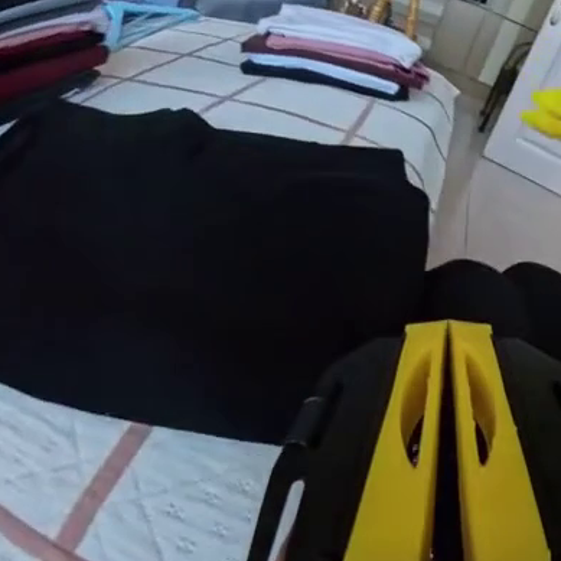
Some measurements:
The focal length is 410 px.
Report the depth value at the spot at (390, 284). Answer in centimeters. It's about 32.5 cm away.
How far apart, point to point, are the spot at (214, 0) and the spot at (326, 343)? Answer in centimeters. I get 238.1 cm.
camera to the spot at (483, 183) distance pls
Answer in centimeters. The depth is 199.8 cm.
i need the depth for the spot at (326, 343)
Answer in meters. 0.276 m from the camera.
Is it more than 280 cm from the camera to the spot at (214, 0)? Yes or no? No
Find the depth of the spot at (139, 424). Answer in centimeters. The camera is 22.1 cm from the spot at (139, 424).
